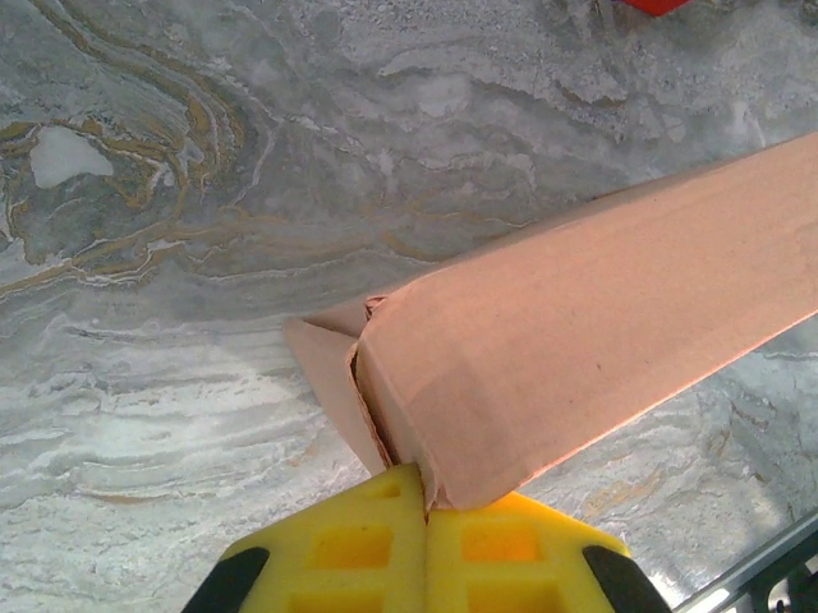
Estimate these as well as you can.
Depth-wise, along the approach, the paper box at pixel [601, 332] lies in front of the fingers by 1.3 centimeters.
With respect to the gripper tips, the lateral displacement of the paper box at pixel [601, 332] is 3.3 centimeters to the right.
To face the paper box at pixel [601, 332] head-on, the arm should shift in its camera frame up.
